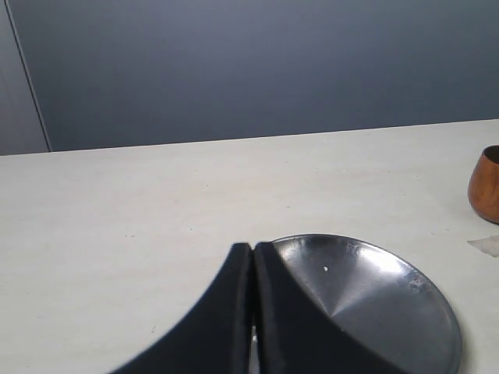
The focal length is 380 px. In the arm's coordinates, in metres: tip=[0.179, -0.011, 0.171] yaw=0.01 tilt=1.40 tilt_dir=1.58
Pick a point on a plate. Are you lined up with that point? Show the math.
Plate: pixel (374, 305)
Going straight down, the gripper lands: below the image
Offset right in the image ≈ 0.115 m
Offset up in the image ≈ 0.151 m
Image right, in the arm's axes = (cos(yaw), sin(yaw)) = (cos(0.01), sin(0.01)) = (1.000, 0.010)
Image up, in the arm's axes = (-sin(yaw), cos(yaw)) = (-0.010, 1.000)
Move = offset right × image right + offset up × image up = 0.115 × (1.000, 0.010) + 0.151 × (-0.010, 1.000) = (0.113, 0.152) m
Target = tip + move = (0.179, -0.011) + (0.113, 0.152) = (0.292, 0.141) m
Length of the move = √(0.113² + 0.152²) = 0.189 m
Lined up (within 0.02 m)? 0.189 ≥ 0.02, so no
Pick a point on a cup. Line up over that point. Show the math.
Cup: pixel (485, 183)
Going straight down, the gripper lands: below the image
Offset right in the image ≈ 0.275 m
Offset up in the image ≈ 0.295 m
Image right, in the arm's axes = (cos(yaw), sin(yaw)) = (cos(0.01), sin(0.01)) = (1.000, 0.010)
Image up, in the arm's axes = (-sin(yaw), cos(yaw)) = (-0.010, 1.000)
Move = offset right × image right + offset up × image up = 0.275 × (1.000, 0.010) + 0.295 × (-0.010, 1.000) = (0.272, 0.298) m
Target = tip + move = (0.179, -0.011) + (0.272, 0.298) = (0.451, 0.287) m
Length of the move = √(0.272² + 0.298²) = 0.403 m
Lined up before moving (within 0.02 m)? 0.403 ≥ 0.02, so no
